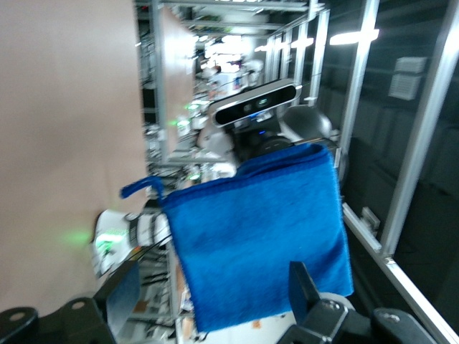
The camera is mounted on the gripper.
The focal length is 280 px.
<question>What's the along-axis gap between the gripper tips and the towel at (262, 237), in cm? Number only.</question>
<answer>6.1</answer>
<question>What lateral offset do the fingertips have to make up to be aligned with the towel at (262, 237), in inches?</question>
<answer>right by 1.4</answer>
